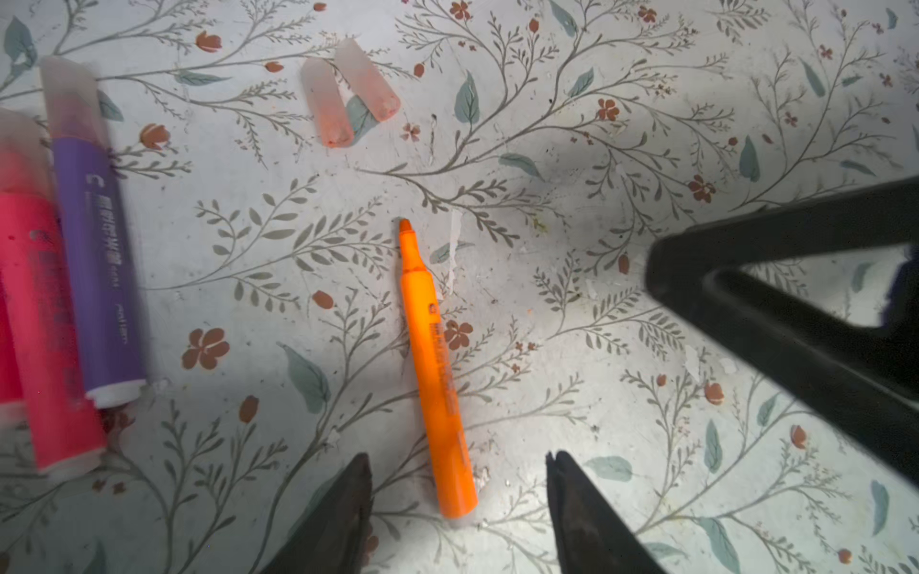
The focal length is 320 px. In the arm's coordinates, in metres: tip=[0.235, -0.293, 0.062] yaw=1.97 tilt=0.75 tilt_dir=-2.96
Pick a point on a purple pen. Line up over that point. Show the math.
Purple pen: at (103, 285)
Going straight down, the gripper lands at: (438, 447)
Offset right in the image: about -0.125 m
Offset up in the image: about 0.056 m
Image right, in the arm's axes = (cos(yaw), sin(yaw)) = (cos(1.97), sin(1.97)) = (-0.389, 0.921)
Image up, in the arm's axes = (-sin(yaw), cos(yaw)) = (-0.921, -0.389)
Move = offset right * image right + offset up * image up = -0.125 * (-0.389, 0.921) + 0.056 * (-0.921, -0.389) = (-0.003, -0.137) m
Goal = tip + move = (0.235, -0.293) + (-0.003, -0.137) = (0.232, -0.430) m
Distance to move = sqrt((-0.003)^2 + (-0.137)^2) = 0.137 m
Lined up before moving (within 0.02 m)? 0.137 >= 0.02, so no
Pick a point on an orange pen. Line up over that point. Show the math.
Orange pen: at (451, 465)
Going straight down, the gripper lands at: (438, 447)
Offset right in the image: about 0.006 m
Offset up in the image: about -0.006 m
Image right, in the arm's axes = (cos(yaw), sin(yaw)) = (cos(1.97), sin(1.97)) = (-0.389, 0.921)
Image up, in the arm's axes = (-sin(yaw), cos(yaw)) = (-0.921, -0.389)
Move = offset right * image right + offset up * image up = 0.006 * (-0.389, 0.921) + (-0.006) * (-0.921, -0.389) = (0.003, 0.008) m
Goal = tip + move = (0.235, -0.293) + (0.003, 0.008) = (0.238, -0.285) m
Distance to move = sqrt(0.003^2 + 0.008^2) = 0.009 m
Lined up before moving (within 0.02 m)? 0.009 < 0.02, so yes
